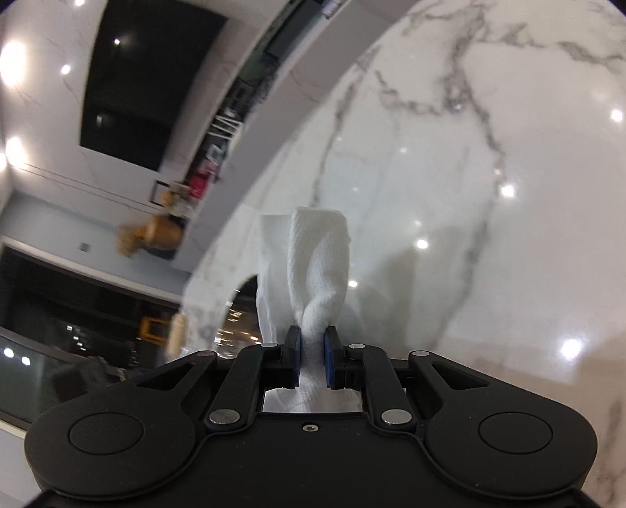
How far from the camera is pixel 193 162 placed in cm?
191.2

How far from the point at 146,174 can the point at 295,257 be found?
2292 mm

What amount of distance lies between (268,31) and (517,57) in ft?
4.876

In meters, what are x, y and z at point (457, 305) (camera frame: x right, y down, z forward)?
(0.085, 0.025, 0.155)

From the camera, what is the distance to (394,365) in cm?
8.8

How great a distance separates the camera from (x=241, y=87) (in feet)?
4.668

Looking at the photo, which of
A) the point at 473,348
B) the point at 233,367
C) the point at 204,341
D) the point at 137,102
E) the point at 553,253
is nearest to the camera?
the point at 233,367

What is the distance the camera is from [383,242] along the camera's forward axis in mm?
225

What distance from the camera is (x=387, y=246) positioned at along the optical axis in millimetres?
220

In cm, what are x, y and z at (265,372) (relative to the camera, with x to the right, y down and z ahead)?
(-1.6, 3.7, 9.3)

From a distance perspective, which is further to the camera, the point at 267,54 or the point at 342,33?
the point at 267,54

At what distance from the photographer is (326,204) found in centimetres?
31.2

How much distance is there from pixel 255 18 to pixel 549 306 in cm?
161.7

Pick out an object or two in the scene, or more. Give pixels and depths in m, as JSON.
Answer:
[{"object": "white towel", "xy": [317, 266], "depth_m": 0.136}]

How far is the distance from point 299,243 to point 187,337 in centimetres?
71.1

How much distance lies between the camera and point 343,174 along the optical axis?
304 mm

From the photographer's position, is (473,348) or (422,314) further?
(422,314)

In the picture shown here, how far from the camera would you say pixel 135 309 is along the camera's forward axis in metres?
2.971
